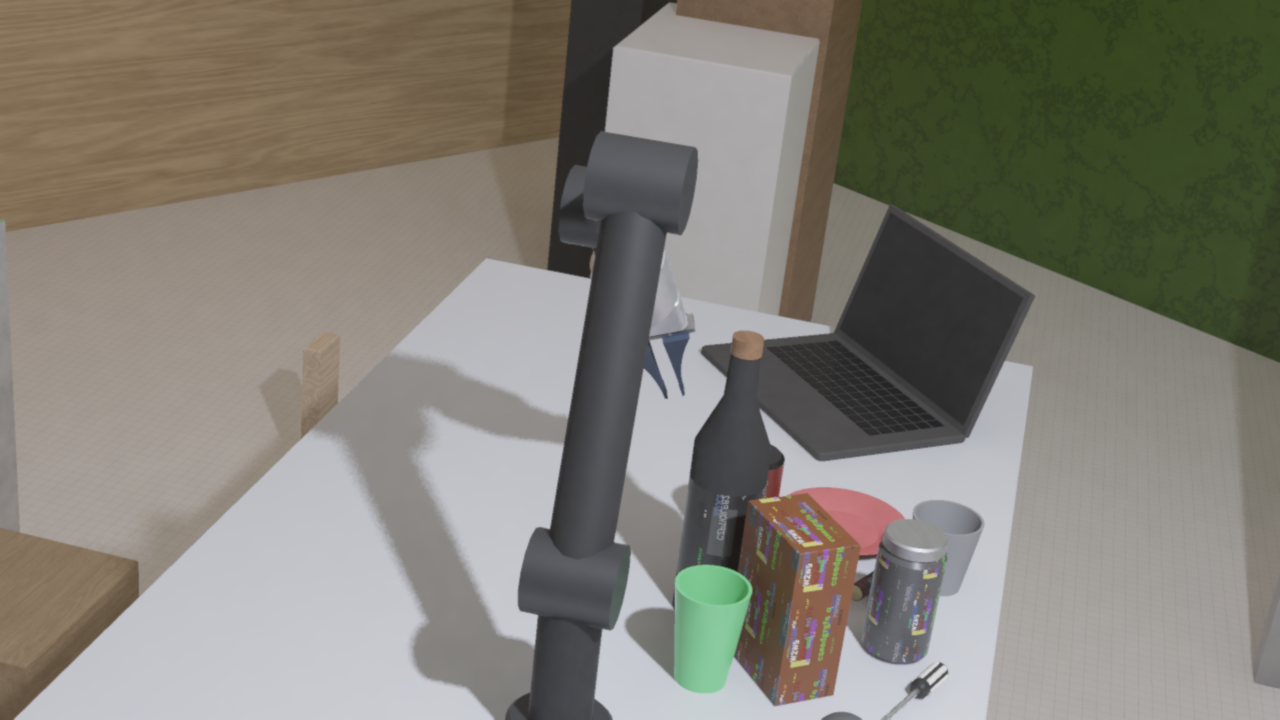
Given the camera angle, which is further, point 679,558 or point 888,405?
point 888,405

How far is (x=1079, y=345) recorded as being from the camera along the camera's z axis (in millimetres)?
4810

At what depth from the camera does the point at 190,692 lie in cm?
154.2

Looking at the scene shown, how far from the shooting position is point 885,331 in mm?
2325

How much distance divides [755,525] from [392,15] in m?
4.03

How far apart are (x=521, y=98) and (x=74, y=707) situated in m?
4.51

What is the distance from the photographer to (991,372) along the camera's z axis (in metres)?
2.14

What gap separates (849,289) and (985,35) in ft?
3.17

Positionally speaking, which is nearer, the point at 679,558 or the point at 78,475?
the point at 679,558

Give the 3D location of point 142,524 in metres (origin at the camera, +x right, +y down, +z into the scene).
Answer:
(-0.986, 0.326, 3.441)

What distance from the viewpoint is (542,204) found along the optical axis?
5396 millimetres

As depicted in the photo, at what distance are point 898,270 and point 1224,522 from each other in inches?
76.78

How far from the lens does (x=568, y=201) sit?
1.57m

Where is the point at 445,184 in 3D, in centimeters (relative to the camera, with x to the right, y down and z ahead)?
(-61.3, -55.3, 546.9)

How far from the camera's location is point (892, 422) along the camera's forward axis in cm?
217.1

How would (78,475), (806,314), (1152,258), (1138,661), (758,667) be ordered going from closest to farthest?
(758,667) → (1138,661) → (78,475) → (806,314) → (1152,258)

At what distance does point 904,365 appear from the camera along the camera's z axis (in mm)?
2280

